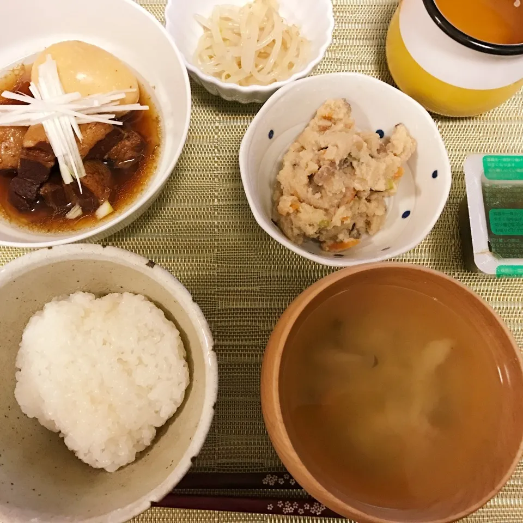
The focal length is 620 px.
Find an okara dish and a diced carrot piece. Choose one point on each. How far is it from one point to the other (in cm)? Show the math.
Okara dish: at (338, 179), depth ≈ 34.9 cm
Diced carrot piece: at (341, 245), depth ≈ 35.8 cm
Gap across the image ≈ 3.7 cm
Depth gap = 35.8 - 34.9 = 0.9 cm
Distance = sqrt(gap across the image^2 + depth gap^2) = sqrt(3.7^2 + 0.9^2) = 3.8 cm
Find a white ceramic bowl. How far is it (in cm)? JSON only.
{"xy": [367, 116], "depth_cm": 37.5}
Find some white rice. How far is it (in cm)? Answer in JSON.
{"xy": [101, 374], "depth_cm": 31.3}
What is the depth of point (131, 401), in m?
0.311
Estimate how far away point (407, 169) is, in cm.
37.4
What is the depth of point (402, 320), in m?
0.307
